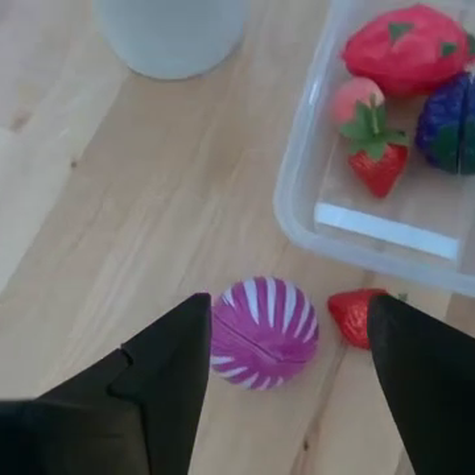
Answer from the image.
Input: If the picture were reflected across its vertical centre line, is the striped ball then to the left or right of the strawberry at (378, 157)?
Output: right
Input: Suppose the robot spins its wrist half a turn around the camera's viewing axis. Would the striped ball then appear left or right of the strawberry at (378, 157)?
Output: right
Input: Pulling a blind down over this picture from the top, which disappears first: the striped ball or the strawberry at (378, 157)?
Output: the strawberry
